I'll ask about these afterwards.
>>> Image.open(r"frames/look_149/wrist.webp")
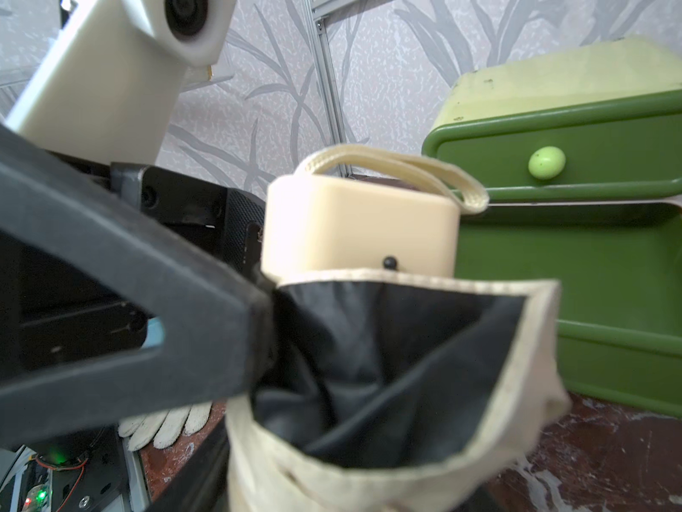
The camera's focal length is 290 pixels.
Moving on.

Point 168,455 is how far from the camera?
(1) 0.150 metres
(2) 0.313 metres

2

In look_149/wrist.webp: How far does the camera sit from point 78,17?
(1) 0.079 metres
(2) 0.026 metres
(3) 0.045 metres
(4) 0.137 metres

1

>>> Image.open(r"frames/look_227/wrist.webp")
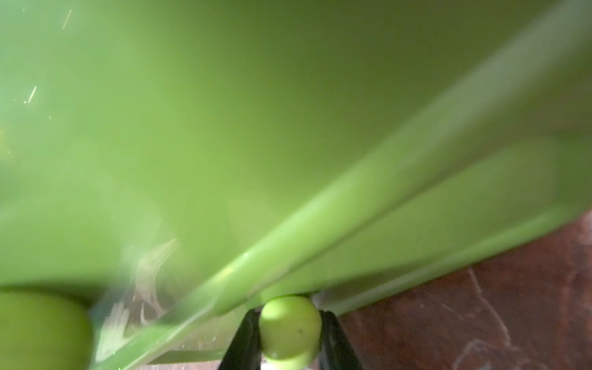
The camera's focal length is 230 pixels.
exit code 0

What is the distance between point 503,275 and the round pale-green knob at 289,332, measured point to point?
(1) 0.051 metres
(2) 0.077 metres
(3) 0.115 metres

2

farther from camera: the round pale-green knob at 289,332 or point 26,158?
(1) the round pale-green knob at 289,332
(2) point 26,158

1

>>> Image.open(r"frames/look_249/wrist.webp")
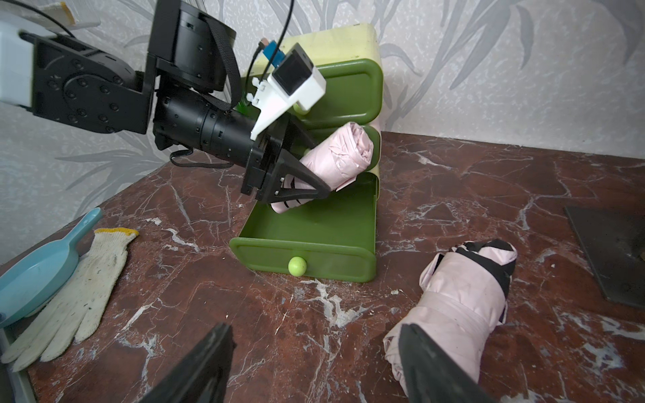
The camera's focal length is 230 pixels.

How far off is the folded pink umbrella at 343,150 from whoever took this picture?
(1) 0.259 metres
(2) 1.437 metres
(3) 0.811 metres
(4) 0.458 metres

1

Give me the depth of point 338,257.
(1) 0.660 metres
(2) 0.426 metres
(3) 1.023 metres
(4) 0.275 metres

4

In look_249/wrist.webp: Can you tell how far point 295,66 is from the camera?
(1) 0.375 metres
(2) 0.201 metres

2

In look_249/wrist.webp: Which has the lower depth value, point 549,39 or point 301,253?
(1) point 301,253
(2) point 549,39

1

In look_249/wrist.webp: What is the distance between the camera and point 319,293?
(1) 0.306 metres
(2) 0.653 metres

1

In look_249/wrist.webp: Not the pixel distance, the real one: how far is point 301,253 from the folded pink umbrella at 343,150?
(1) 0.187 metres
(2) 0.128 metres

2

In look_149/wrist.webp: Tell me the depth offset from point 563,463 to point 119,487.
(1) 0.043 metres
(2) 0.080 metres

1

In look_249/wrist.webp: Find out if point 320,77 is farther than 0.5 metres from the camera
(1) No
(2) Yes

1

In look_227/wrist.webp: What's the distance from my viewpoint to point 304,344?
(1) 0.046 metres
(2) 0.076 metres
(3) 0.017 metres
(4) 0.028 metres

2

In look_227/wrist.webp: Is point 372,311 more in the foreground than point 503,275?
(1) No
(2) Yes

1

